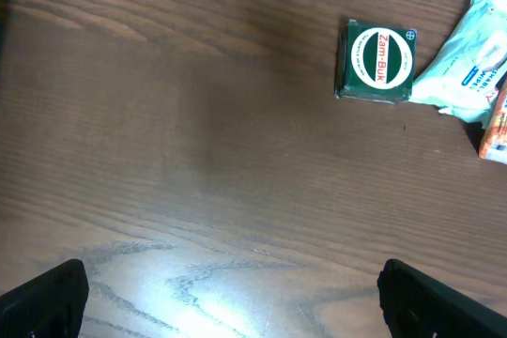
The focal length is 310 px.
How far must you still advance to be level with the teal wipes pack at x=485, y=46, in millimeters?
212 mm

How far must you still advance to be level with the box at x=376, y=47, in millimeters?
211 mm

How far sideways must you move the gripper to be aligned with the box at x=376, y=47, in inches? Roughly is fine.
5 in to the right

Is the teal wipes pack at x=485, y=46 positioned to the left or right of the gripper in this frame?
Right

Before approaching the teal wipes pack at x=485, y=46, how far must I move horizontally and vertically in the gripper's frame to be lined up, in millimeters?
222 mm to the right, 53 mm up

